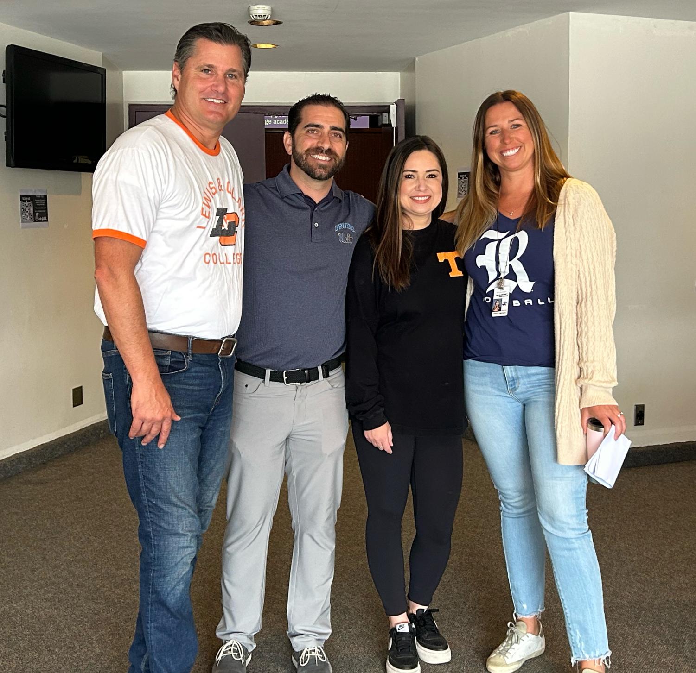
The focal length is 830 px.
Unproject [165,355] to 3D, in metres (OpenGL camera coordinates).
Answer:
(-0.43, -0.05, -1.94)

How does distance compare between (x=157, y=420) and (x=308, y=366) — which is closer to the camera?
(x=157, y=420)

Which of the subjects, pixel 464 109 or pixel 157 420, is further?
pixel 464 109

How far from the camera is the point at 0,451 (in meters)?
4.53

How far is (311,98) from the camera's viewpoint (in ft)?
7.71

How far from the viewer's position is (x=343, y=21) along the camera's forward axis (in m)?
4.38

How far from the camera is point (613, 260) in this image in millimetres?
2164

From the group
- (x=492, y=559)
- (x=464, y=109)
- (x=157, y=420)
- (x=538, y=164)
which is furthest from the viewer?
(x=464, y=109)

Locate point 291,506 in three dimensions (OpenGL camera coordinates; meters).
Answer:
(-0.16, -0.49, -2.41)

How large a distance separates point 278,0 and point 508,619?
2.92m

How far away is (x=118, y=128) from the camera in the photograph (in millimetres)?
5910

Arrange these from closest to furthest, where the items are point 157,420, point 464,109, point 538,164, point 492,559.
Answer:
point 157,420 → point 538,164 → point 492,559 → point 464,109

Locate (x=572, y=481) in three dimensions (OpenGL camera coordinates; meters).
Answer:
(0.58, -0.38, -2.16)

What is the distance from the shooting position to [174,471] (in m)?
1.93

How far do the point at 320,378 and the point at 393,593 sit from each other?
26.1 inches

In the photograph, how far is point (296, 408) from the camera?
2275 millimetres

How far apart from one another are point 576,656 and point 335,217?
1.34 meters

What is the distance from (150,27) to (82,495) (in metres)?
2.50

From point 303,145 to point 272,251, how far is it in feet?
1.06

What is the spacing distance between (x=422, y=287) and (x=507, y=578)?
3.96 ft

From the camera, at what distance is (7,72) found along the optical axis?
14.0ft

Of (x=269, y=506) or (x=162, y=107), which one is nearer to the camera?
(x=269, y=506)

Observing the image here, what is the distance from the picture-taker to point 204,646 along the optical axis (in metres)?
2.55
